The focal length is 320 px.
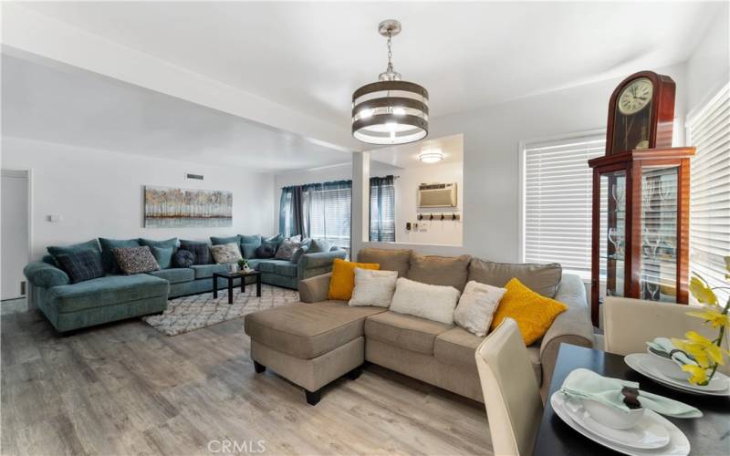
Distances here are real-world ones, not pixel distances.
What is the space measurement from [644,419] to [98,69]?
3147 millimetres

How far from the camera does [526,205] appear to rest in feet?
9.95

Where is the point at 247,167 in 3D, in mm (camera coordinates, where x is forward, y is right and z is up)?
(6973, -2592, 1341)

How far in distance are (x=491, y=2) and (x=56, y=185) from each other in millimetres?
6087

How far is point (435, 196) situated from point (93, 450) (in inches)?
196

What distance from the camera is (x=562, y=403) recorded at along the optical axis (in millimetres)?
877

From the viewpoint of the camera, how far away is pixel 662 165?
1.95 metres

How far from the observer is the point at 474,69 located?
2443 mm

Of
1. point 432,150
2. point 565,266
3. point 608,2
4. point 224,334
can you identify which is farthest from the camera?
point 432,150

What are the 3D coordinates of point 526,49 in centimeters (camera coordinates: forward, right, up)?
(216, 110, 122)

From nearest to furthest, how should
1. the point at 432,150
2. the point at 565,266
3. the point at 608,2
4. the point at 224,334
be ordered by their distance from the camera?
the point at 608,2, the point at 565,266, the point at 224,334, the point at 432,150

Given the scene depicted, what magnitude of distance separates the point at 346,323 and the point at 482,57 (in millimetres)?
2211

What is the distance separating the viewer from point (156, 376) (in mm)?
2590

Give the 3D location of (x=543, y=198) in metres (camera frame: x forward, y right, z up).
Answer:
(2.96, 1.67, 0.28)

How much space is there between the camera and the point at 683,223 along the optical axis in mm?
1896

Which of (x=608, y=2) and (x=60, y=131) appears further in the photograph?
(x=60, y=131)

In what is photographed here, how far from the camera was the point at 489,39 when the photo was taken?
6.68 ft

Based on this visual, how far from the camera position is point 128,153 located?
5.37m

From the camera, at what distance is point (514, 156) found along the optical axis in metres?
3.04

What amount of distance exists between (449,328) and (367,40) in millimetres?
2091

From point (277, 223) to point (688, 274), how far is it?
285 inches

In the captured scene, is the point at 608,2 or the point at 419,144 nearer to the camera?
the point at 608,2

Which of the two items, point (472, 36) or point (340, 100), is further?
point (340, 100)
